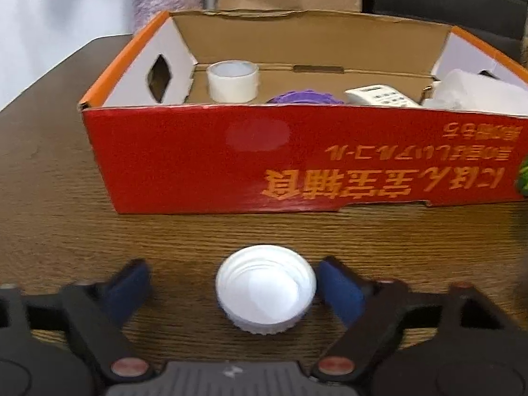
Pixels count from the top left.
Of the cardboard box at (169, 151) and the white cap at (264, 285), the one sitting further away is the cardboard box.
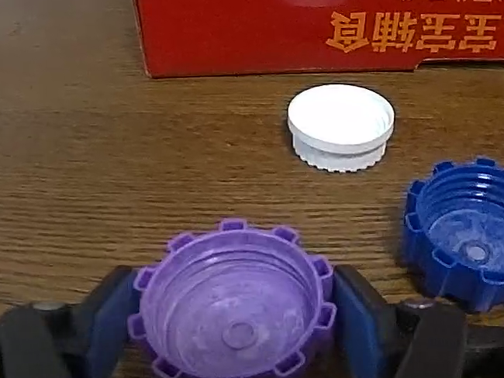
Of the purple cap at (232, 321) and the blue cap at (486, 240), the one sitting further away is the blue cap.
